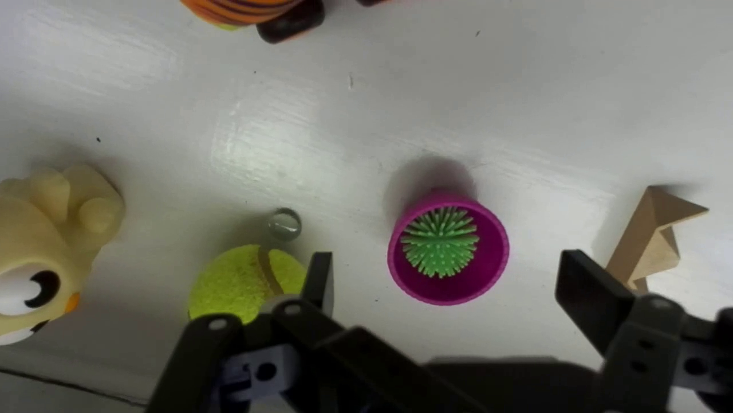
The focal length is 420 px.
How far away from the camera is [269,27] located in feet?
0.532

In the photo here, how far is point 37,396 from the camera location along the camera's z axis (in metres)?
0.284

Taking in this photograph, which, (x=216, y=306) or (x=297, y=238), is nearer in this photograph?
(x=216, y=306)

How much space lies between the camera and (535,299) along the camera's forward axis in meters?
0.256

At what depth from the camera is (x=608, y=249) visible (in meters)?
0.240

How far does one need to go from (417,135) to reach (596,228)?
115 millimetres

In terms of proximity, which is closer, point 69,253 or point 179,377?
point 179,377

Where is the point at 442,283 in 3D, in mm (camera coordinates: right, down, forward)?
(40, 40, 227)

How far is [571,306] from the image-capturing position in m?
0.150

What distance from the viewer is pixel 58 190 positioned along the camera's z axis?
0.607 ft

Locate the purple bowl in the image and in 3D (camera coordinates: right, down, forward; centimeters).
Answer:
(487, 269), at (6.1, 3.1, 21.8)

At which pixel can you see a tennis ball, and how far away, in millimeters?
(244, 284), 197 millimeters

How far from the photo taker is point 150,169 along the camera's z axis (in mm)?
221

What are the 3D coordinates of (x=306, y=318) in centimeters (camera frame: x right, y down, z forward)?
(-1.6, 2.9, 11.0)

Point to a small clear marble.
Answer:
(285,223)

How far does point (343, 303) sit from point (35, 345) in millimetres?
209

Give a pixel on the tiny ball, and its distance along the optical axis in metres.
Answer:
(440,244), 0.215 metres

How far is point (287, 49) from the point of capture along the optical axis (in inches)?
7.60

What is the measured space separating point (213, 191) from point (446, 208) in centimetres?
12.4

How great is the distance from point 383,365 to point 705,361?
0.091 meters

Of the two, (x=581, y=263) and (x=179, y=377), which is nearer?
(x=179, y=377)
